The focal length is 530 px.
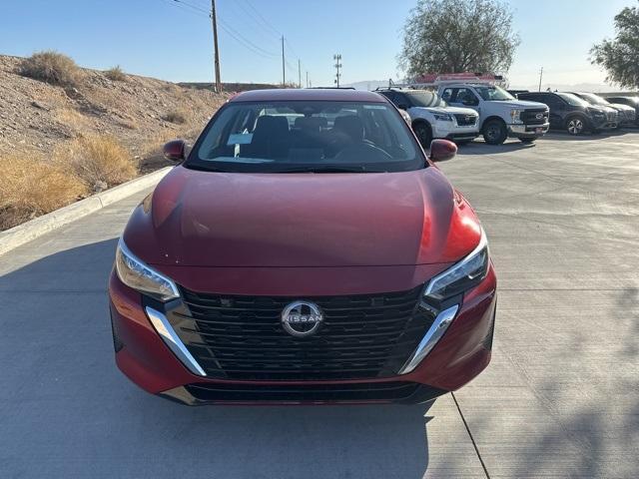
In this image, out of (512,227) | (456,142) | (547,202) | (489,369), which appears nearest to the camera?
(489,369)

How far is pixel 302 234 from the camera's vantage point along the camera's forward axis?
2549 mm

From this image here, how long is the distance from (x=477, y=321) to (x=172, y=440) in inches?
63.2

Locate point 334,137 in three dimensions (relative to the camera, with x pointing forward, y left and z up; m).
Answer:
(3.96, -0.12, 0.77)

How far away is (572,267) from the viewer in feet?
16.7

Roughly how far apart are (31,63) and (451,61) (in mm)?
29431

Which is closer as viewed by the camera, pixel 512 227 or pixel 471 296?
pixel 471 296

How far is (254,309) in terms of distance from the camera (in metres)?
2.29

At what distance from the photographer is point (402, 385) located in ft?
7.85

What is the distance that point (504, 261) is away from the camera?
5.25m

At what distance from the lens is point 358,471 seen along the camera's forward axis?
2.42m

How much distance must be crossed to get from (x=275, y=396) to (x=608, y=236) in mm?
5307

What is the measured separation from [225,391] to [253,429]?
440mm

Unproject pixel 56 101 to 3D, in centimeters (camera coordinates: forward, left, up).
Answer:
(2236, 1114, 586)

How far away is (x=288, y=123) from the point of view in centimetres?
405

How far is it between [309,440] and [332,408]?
29cm

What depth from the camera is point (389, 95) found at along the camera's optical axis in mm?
16625

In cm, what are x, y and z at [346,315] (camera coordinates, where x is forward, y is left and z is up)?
(230, -12, -33)

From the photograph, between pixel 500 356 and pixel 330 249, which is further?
pixel 500 356

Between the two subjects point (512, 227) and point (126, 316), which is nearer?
point (126, 316)

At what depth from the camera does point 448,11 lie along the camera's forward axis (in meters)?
40.3

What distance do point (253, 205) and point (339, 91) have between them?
2312 millimetres

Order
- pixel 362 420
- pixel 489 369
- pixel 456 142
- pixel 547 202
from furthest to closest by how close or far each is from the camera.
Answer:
1. pixel 456 142
2. pixel 547 202
3. pixel 489 369
4. pixel 362 420
